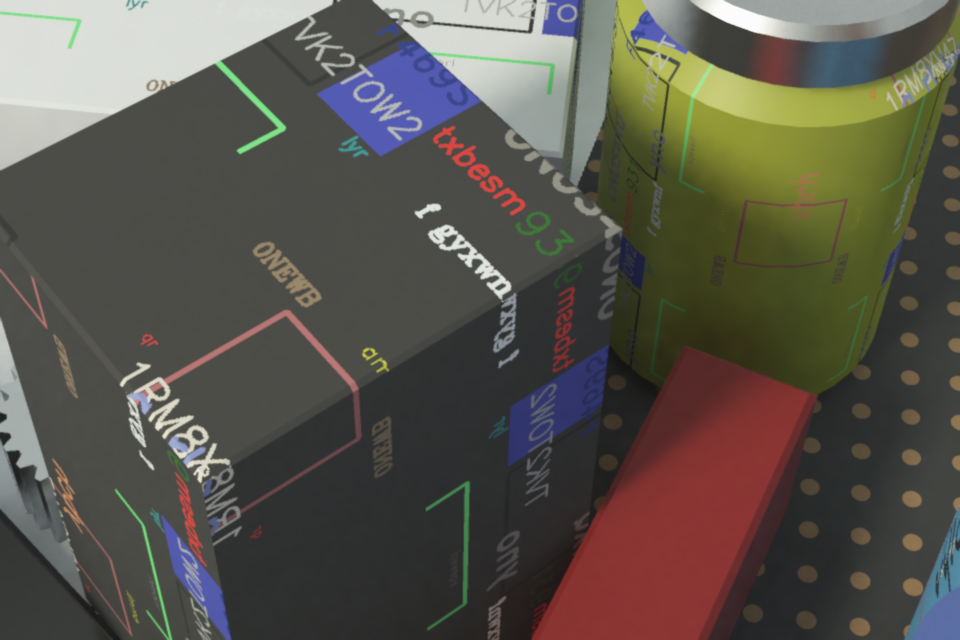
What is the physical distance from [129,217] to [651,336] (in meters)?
0.15

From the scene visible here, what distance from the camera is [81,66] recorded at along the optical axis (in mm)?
356

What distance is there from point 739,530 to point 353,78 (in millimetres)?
110

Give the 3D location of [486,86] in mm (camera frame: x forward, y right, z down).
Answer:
(355, 1, -45)

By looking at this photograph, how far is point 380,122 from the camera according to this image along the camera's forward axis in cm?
28.0

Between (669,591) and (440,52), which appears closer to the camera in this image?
(669,591)

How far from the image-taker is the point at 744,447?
340 mm

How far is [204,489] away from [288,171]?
0.06 metres

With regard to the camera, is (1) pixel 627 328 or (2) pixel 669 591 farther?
(1) pixel 627 328

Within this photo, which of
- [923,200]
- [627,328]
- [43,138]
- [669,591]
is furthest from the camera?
[923,200]

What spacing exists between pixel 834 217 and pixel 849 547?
0.07 m

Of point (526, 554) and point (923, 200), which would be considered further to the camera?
point (923, 200)

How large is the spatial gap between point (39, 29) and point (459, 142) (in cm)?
12.4

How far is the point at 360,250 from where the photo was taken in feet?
0.86

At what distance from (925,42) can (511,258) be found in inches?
4.03

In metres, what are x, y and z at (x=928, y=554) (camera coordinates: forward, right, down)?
(0.377, 0.092, 0.048)

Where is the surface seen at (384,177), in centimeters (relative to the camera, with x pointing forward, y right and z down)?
(27.3, -1.4, -2.1)

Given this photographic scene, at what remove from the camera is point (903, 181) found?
0.35m

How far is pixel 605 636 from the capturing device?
0.32 meters

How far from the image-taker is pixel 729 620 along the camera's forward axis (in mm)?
347

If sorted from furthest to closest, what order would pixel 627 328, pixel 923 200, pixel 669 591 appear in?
pixel 923 200
pixel 627 328
pixel 669 591

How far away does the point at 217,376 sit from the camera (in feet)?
0.82

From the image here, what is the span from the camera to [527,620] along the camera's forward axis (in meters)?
0.34
